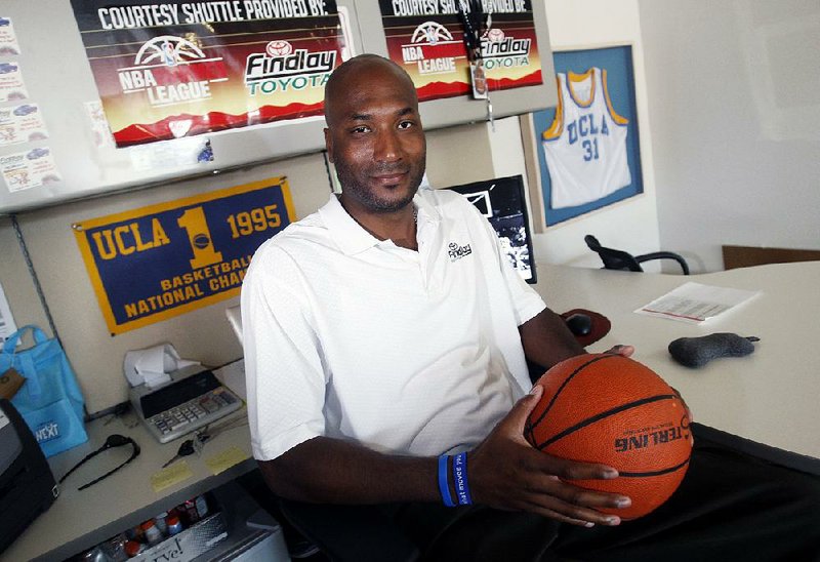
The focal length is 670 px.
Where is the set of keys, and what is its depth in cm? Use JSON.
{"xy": [203, 439], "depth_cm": 122.8}
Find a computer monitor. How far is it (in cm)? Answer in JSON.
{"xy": [505, 217], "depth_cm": 169.5}
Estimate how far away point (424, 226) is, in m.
1.247
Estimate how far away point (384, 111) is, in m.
1.143
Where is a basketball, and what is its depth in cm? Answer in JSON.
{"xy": [614, 428], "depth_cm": 86.4}
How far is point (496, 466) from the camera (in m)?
0.894
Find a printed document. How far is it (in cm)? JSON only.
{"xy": [696, 303], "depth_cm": 149.3}
